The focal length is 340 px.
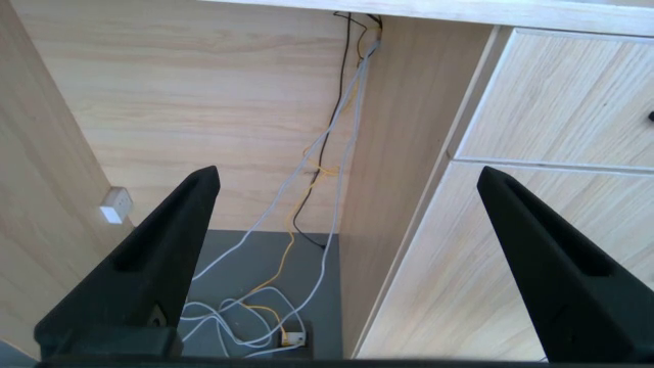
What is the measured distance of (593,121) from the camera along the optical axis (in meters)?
0.293

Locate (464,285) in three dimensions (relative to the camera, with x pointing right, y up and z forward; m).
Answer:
(0.200, -0.133, 0.509)

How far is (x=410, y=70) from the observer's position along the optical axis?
1.583ft

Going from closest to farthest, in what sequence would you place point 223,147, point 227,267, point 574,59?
point 574,59
point 223,147
point 227,267

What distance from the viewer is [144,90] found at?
0.815m

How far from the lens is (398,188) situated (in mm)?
510

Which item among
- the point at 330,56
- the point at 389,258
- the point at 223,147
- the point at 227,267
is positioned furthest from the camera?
the point at 227,267

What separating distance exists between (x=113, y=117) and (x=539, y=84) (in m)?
0.929

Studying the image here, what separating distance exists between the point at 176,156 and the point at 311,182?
384 mm

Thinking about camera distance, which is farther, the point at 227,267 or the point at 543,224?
the point at 227,267

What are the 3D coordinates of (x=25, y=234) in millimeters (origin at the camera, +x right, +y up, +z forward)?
(-651, -83, 747)

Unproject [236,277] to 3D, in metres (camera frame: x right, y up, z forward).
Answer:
(-0.285, -0.259, 1.082)

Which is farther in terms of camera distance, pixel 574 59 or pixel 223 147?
pixel 223 147

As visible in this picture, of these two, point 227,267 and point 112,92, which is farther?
point 227,267

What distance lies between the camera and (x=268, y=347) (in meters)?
0.971

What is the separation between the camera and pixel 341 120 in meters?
0.858

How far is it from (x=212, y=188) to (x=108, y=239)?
3.657 ft

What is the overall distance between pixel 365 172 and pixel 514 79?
0.510 m

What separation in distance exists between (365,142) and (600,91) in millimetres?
528

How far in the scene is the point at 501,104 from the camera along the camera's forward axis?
0.281 m

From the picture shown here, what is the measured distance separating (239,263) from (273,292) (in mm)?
151

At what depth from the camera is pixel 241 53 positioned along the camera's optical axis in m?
0.749

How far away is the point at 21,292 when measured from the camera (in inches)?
29.77
